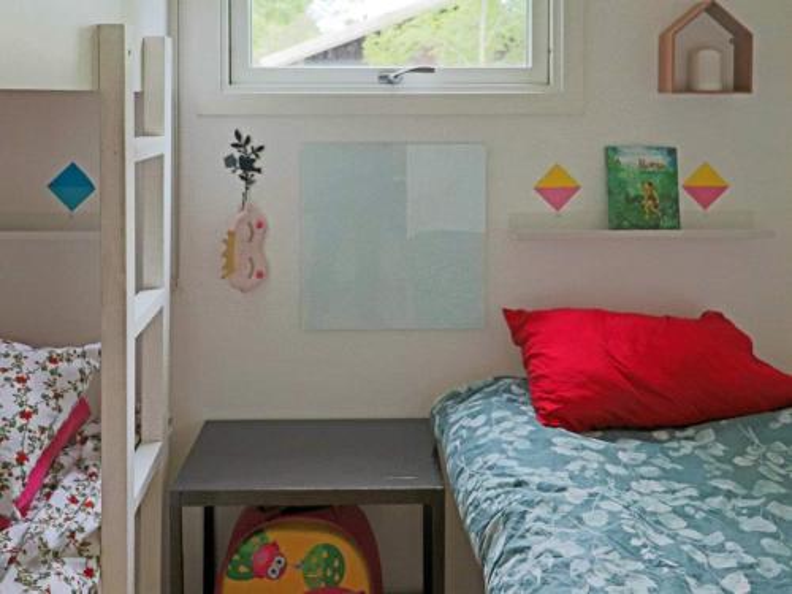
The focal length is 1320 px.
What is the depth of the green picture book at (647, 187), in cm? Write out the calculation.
Edges: (642, 145), (642, 230)
True span ≈ 20.4 cm
Span in the image = 230 - 145 = 85 px
Distance = focal length * true span / span in the image = 1320 * 20.4 / 85 = 316.8 cm
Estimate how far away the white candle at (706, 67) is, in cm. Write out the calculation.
Edges: (706, 47), (706, 92)
True span ≈ 10.5 cm
Span in the image = 92 - 47 = 45 px
Distance = focal length * true span / span in the image = 1320 * 10.5 / 45 = 308.0 cm
